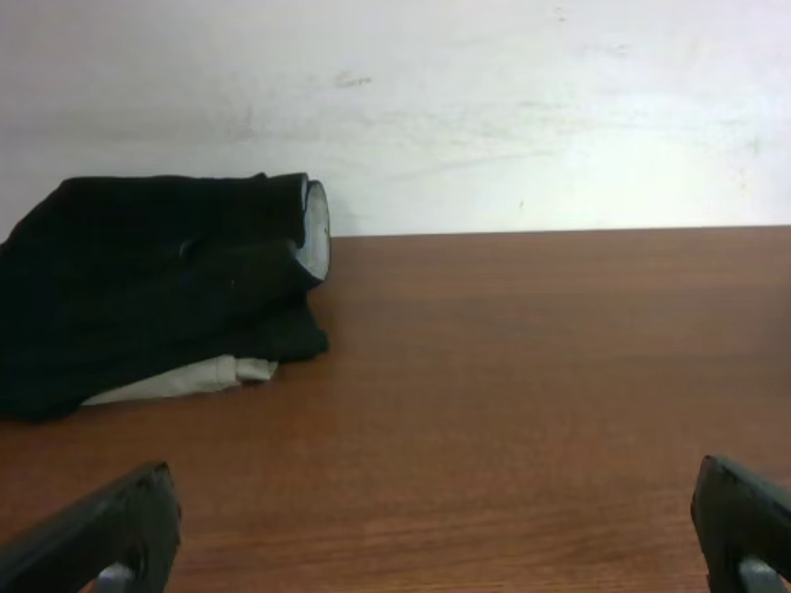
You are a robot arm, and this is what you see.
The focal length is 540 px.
> Relative to my gripper, is the grey cloth at (219, 373) on the left or the right?
[A] right
[B] left
[B]
> The grey cloth at (219, 373) — how far ahead of the fingertips along the approach axis?
[A] 23.4 centimeters
[B] 11.7 centimeters
[C] 5.8 centimeters
[A]
